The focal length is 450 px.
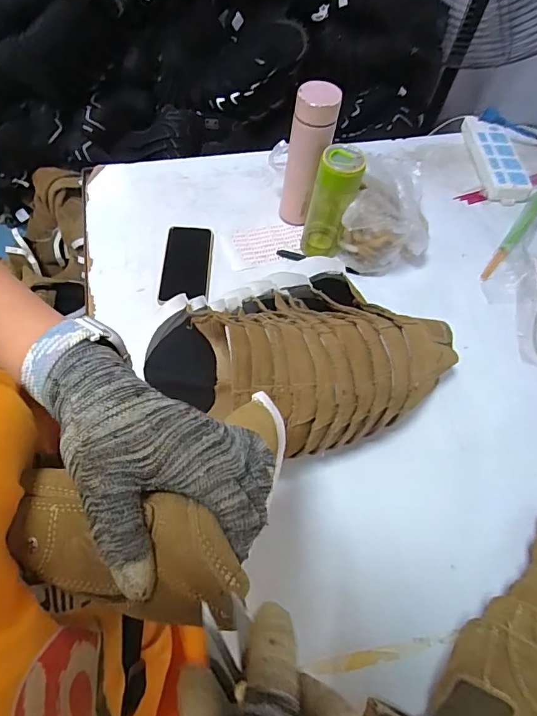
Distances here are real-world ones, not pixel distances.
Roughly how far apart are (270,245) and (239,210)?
0.097 m

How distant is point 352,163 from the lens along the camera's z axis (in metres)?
0.631

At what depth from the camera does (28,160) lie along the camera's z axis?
1517 millimetres

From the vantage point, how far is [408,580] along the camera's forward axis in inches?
22.21

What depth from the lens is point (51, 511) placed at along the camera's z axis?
230 mm

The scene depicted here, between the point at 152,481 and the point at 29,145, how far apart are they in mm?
1722

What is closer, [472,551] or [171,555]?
[171,555]

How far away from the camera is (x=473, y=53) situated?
1.212m

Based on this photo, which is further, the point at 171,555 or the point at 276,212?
the point at 276,212

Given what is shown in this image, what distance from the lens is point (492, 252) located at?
833mm

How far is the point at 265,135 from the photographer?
59.35 inches

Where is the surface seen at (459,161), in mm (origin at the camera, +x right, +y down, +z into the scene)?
(400, -417, 958)

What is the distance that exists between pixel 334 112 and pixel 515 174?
1.601 ft

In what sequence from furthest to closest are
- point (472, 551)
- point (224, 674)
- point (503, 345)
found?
1. point (503, 345)
2. point (472, 551)
3. point (224, 674)

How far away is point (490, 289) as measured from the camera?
0.794 metres

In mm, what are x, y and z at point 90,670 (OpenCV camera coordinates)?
(-95, 165, 241)

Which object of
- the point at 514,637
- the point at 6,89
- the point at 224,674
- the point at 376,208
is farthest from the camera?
the point at 6,89

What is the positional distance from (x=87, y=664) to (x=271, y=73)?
67.35 inches

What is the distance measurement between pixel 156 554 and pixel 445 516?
478 millimetres

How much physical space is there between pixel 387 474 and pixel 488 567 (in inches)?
5.96

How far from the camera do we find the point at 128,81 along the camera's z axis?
1468 mm

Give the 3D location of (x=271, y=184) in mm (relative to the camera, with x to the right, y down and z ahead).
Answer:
(4, -344, 870)
